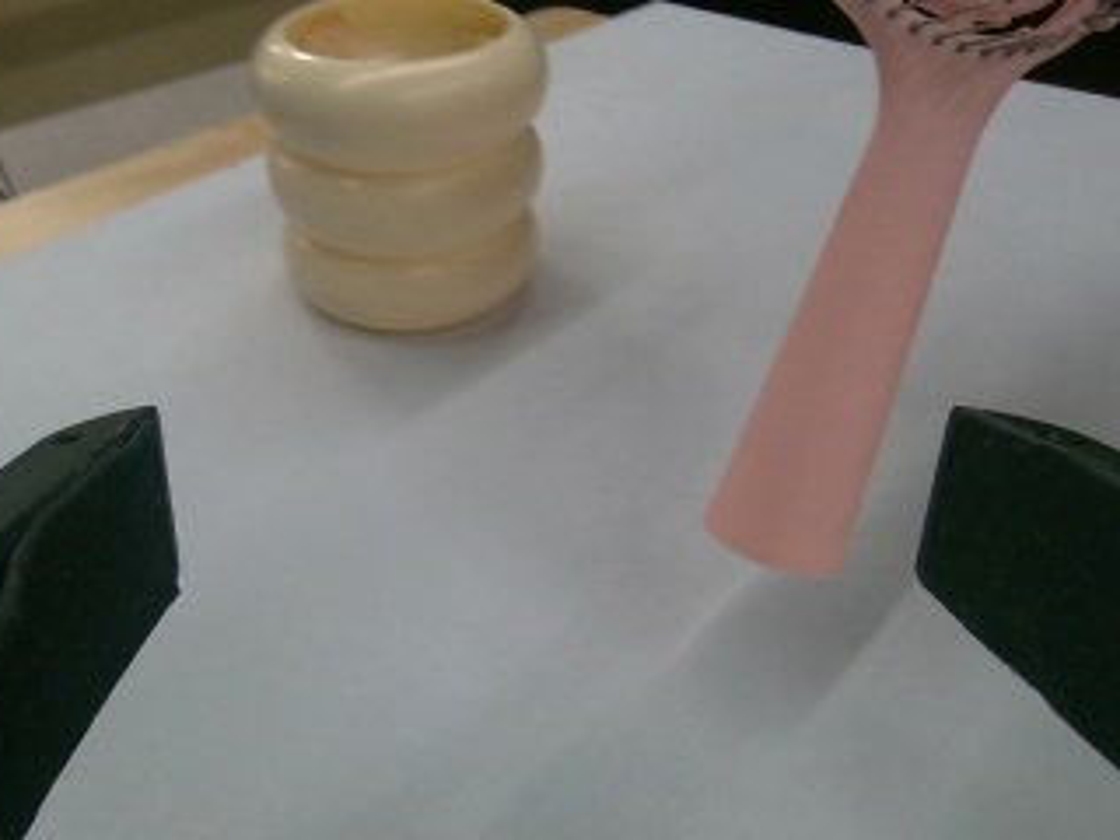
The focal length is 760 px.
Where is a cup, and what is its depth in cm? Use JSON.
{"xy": [404, 166], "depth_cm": 24.5}
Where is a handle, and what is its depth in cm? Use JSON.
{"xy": [845, 351], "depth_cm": 16.1}
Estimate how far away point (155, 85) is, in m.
1.43
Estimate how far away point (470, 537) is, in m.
0.22
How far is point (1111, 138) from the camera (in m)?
0.41
